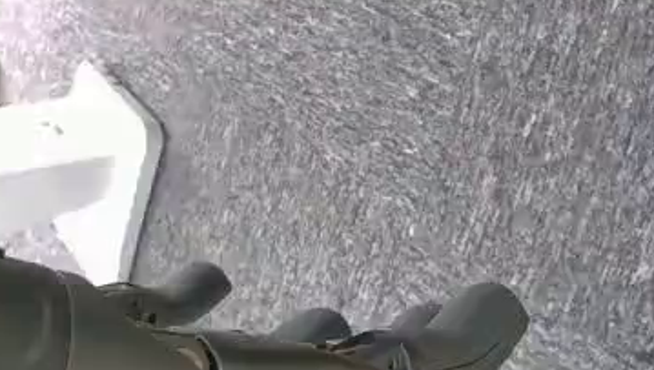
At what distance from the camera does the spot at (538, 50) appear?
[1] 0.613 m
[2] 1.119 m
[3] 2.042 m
[1] 0.613 m

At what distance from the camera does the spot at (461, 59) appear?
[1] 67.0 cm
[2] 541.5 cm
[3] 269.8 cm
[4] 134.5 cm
[1] 67.0 cm

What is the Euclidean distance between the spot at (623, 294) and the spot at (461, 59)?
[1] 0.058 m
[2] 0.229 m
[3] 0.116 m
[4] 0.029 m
[2] 0.229 m

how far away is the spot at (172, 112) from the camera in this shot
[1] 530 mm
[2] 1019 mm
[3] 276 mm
[2] 1019 mm

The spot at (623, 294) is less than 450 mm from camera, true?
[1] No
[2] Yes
[1] No

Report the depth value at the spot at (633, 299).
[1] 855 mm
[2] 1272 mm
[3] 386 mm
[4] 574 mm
[4] 574 mm

